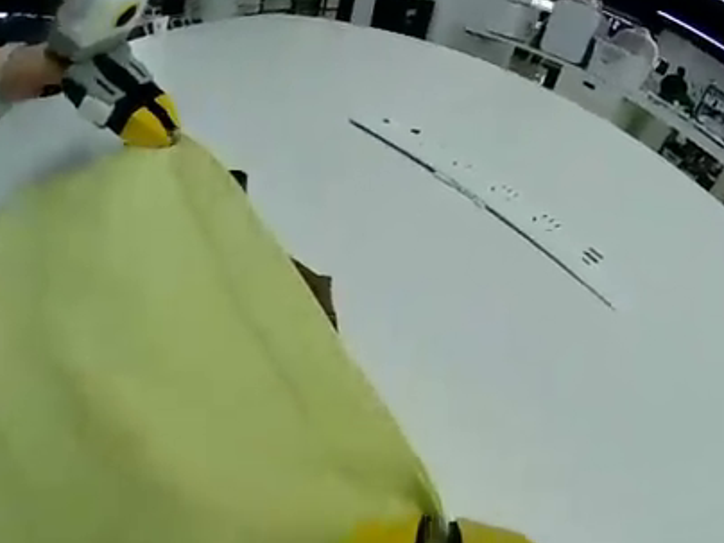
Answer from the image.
The spot at pixel (x=635, y=133) is at a depth of 1.917 m.
Between the spot at pixel (x=144, y=456) and the spot at pixel (x=337, y=314), the greater distance from the camera belongs to the spot at pixel (x=337, y=314).
The spot at pixel (x=531, y=196) and the spot at pixel (x=520, y=198) are 0.015 m apart.
The straight-line distance between the spot at pixel (x=635, y=133) and the spot at pixel (x=642, y=405) is 2.604 m.
